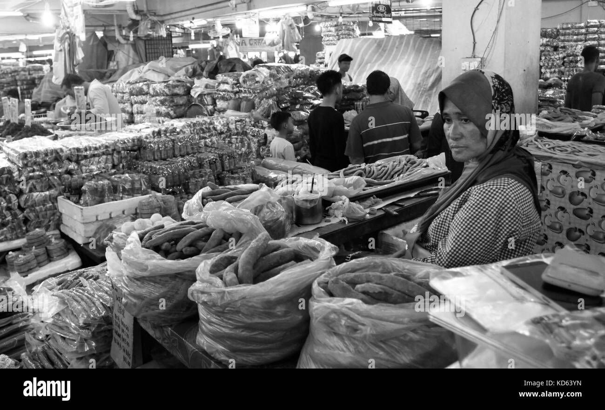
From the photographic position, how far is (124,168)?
523cm

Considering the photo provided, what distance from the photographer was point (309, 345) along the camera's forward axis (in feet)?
5.53

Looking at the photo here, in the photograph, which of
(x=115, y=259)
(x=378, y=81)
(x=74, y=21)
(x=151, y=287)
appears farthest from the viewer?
(x=74, y=21)

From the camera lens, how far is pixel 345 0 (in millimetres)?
8992

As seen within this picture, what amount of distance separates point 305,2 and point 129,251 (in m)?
8.41

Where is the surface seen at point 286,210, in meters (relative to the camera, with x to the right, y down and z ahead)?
(-0.10, 0.03, 3.16)

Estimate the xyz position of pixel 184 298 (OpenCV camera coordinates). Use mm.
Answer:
(-505, 400, 2186)

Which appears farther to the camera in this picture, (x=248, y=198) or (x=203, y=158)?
(x=203, y=158)

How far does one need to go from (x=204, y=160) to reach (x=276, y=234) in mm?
2745

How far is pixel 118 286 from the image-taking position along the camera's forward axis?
8.40ft

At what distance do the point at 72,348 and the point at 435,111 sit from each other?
9471mm

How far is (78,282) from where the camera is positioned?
3.64 meters

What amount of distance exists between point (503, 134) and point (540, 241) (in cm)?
288

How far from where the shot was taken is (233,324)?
5.90 ft

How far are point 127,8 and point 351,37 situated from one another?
5982 millimetres

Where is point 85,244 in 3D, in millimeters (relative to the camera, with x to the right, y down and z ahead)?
(-1989, 365, 4707)

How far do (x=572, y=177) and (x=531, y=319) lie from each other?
3816mm

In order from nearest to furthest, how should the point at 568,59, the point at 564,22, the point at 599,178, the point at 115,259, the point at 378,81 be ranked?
the point at 115,259 < the point at 599,178 < the point at 378,81 < the point at 568,59 < the point at 564,22

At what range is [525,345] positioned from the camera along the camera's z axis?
104 centimetres

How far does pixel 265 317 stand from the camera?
1.77 m

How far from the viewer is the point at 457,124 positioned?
230 centimetres

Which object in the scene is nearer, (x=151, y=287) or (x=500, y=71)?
(x=151, y=287)

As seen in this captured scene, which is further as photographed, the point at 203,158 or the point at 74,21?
the point at 74,21
